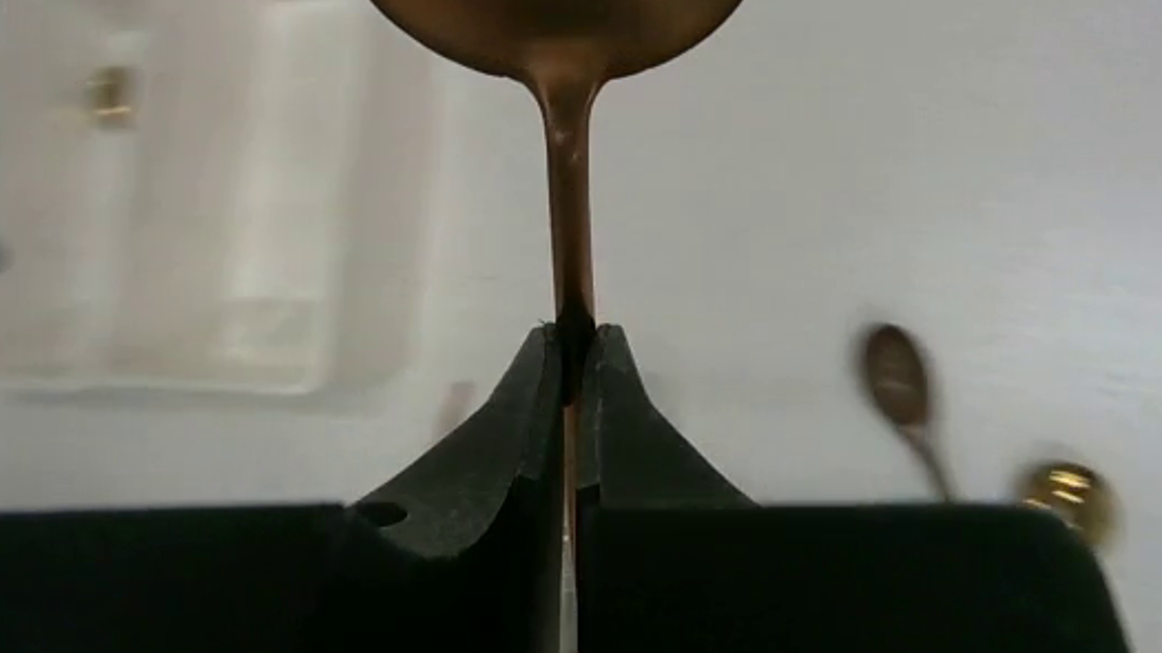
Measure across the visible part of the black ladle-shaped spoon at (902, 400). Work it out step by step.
Actual span ≈ 7.5 cm
Edge pixels: (878, 326), (930, 481)
Span in pixels = √((930 − 878)² + (481 − 326)²) = 163 px
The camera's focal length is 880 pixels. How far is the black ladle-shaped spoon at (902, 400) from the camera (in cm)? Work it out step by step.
Depth = focal length × actual span ÷ span in pixels = 880 × 7.5 ÷ 163 = 40.5 cm
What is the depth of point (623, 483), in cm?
8.1
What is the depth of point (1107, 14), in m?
0.418
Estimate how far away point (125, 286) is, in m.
0.459
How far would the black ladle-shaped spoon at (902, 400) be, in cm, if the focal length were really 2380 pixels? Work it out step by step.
Depth = focal length × actual span ÷ span in pixels = 2380 × 7.5 ÷ 163 = 109.5 cm
